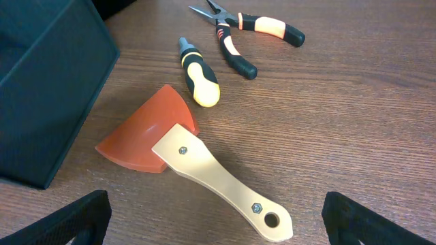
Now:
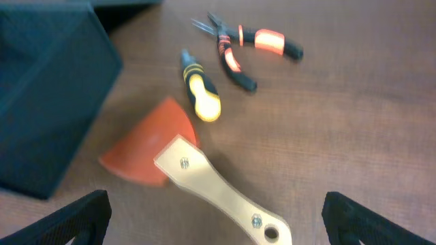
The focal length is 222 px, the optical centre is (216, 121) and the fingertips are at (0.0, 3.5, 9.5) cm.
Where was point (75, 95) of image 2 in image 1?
[70, 82]
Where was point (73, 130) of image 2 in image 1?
[71, 120]
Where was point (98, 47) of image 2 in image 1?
[92, 32]
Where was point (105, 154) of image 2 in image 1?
[103, 142]
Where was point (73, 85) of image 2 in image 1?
[67, 71]
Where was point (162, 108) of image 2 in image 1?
[160, 95]
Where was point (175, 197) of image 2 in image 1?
[174, 185]
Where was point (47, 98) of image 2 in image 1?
[40, 84]
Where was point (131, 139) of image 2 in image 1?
[128, 127]
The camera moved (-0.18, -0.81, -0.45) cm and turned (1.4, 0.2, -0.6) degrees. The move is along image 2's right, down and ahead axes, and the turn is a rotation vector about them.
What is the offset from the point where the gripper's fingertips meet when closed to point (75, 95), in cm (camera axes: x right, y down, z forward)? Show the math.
Match in image 1: (70, 82)
Lens distortion: small
With the camera's turn undone = (70, 82) rotated by (-1.4, -0.2, 0.6) degrees = (70, 86)
Shift in y = 86 - 95 = -9 px, too small to triangulate
Depth: about 21.3 cm
Right of the camera: about -13.7 cm
Down from the camera: about -2.5 cm
From the fingertips = (right, down, depth) - fingertips = (-13.7, -2.5, 21.3) - (0.0, 3.5, 9.5) = (-13.7, -6.0, 11.8) cm
Between the fingers? no
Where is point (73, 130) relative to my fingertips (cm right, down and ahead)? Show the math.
Match in image 1: (71, 120)
Lens distortion: small
With the camera's turn undone = (71, 120) rotated by (-1.4, -0.2, 0.6) degrees = (70, 124)
Shift in y = 124 - 130 = -6 px, too small to triangulate
Depth: about 21.9 cm
Right of the camera = (x - centre x) * depth / focal length = (73 - 216) * 21.9 / 222 = -14.1 cm
Down from the camera = (y - centre y) * depth / focal length = (130 - 121) * 21.9 / 222 = 0.9 cm
From the fingertips = (right, down, depth) - fingertips = (-14.1, 0.9, 21.9) - (0.0, 3.5, 9.5) = (-14.1, -2.6, 12.4) cm
Between the fingers? no
